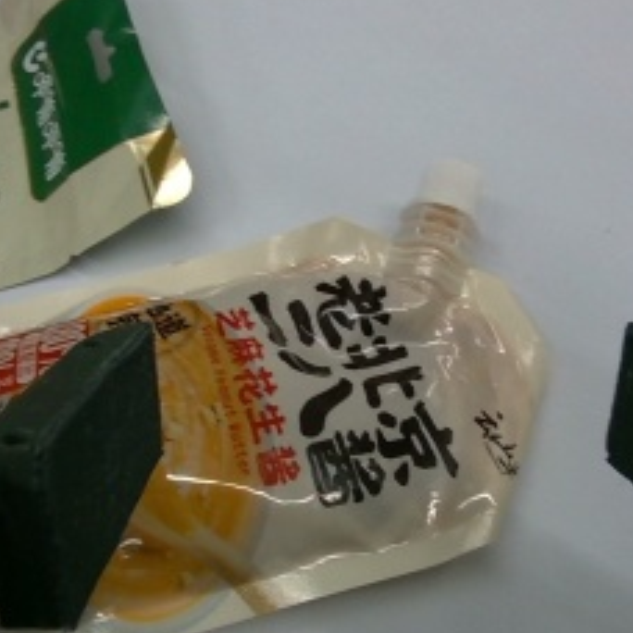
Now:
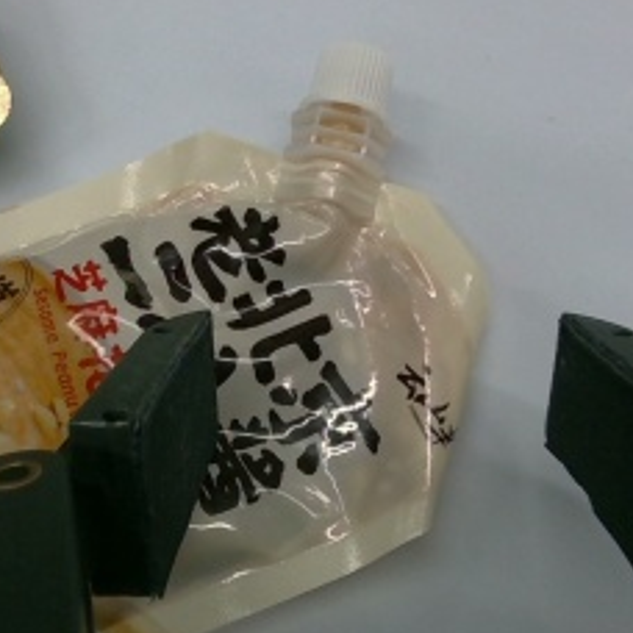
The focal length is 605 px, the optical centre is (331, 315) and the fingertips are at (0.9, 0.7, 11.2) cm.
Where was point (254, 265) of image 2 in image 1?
[365, 322]
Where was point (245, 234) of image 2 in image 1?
[359, 298]
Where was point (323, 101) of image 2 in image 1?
[427, 202]
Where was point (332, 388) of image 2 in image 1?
[422, 422]
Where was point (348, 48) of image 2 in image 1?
[448, 164]
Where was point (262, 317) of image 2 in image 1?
[369, 363]
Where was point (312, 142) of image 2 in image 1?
[416, 233]
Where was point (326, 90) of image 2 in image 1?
[429, 194]
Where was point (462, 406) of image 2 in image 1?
[525, 449]
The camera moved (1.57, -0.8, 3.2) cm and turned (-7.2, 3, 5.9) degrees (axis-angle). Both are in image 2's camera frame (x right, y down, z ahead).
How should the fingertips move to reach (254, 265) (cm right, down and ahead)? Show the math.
Same point in image 1: (365, 322)
Lens distortion: small
Corrected for the turn = (365, 322) rotated by (7.2, -3, -5.9) degrees = (330, 244)
Shift in x = 330 - 254 = 76 px
Pixels from centre = 330 - 331 = -1 px
Depth = (focal length * move right - pixels from centre * move ahead) / shift = (605 * 1.57 - (-1) * 3.2) / 76 = (949.85 - (-3.2)) / 76 = 953.05 / 76 = 12.5 cm
Right of the camera = (x - centre x) * depth / focal length = (254 - 331) * 12.5 / 605 = -1.6 cm
Down from the camera = (y - centre y) * depth / focal length = (265 - 315) * 12.5 / 605 = -1.0 cm
From the fingertips = (right, down, depth) - fingertips = (-1.6, -1.0, 12.5) - (0.9, 0.7, 11.2) = (-2.5, -1.7, 1.3) cm
If I closed now, would that point be between the fingertips? no
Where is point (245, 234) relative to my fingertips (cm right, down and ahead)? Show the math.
Same point in image 1: (359, 298)
Lens distortion: small
Corrected for the turn = (359, 298) rotated by (7.2, -3, -5.9) degrees = (322, 220)
Shift in x = 322 - 245 = 77 px
Pixels from centre = 322 - 331 = -9 px
Depth = (focal length * move right - pixels from centre * move ahead) / shift = (605 * 1.57 - (-9) * 3.2) / 77 = (949.85 - (-28.8)) / 77 = 978.65 / 77 = 12.7 cm
Right of the camera = (x - centre x) * depth / focal length = (245 - 331) * 12.7 / 605 = -1.8 cm
Down from the camera = (y - centre y) * depth / focal length = (234 - 315) * 12.7 / 605 = -1.7 cm
From the fingertips = (right, down, depth) - fingertips = (-1.8, -1.7, 12.7) - (0.9, 0.7, 11.2) = (-2.7, -2.4, 1.5) cm
If I closed now, would that point be between the fingertips? no
